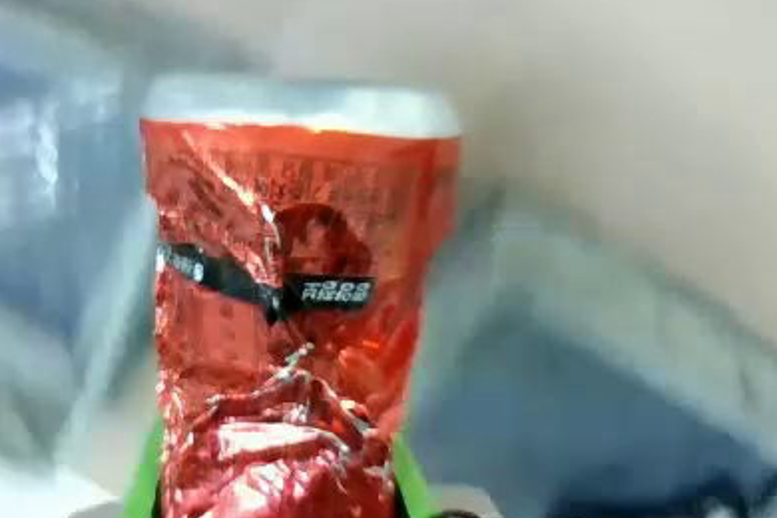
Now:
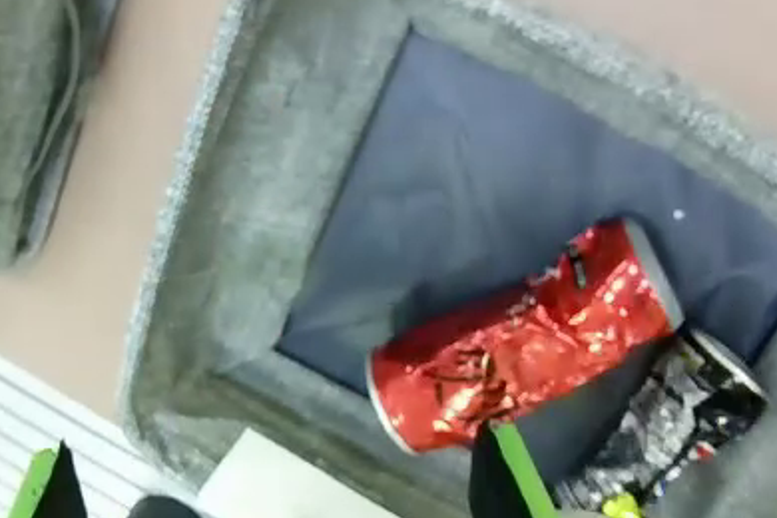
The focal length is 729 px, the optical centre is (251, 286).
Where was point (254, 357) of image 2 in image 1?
hidden
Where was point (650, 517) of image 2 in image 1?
out of view
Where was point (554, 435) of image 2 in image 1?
out of view
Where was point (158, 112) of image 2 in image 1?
hidden
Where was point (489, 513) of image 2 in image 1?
on the gripper
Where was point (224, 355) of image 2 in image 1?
hidden
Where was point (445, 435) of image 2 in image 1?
out of view
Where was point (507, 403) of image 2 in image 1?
out of view
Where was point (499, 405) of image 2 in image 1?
out of view
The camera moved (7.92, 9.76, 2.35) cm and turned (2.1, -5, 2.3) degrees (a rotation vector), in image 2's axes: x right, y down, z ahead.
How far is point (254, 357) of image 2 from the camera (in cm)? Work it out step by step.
Match in image 1: hidden, so can't triangulate
Estimated depth ≈ 34.8 cm
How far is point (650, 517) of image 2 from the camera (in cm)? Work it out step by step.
Match in image 1: out of view, so can't triangulate
Estimated depth ≈ 30.5 cm
